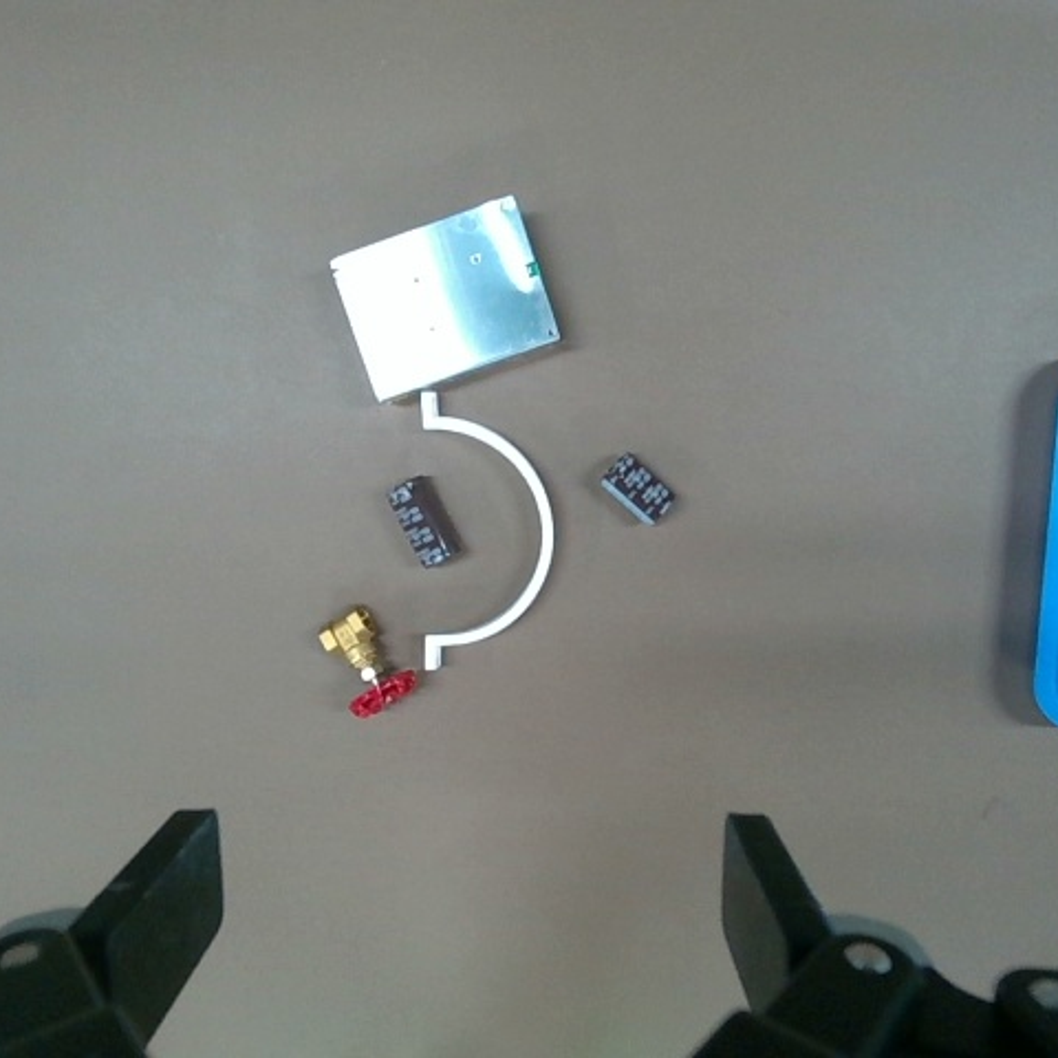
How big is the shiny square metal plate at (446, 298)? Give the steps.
Physical span ≈ 12.9 cm
Edge pixels: (355, 333), (538, 267)
Span in pixels = √((538 − 355)² + (333 − 267)²) = 195 px
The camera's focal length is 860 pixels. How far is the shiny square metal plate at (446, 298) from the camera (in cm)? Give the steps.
Distance = focal length × physical span ÷ span in pixels = 860 × 12.9 ÷ 195 = 56.9 cm
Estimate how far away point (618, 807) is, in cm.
64.7
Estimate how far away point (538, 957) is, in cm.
66.5
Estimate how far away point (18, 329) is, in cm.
61.6
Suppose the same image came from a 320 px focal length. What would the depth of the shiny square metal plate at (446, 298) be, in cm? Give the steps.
Distance = focal length × physical span ÷ span in pixels = 320 × 12.9 ÷ 195 = 21.2 cm
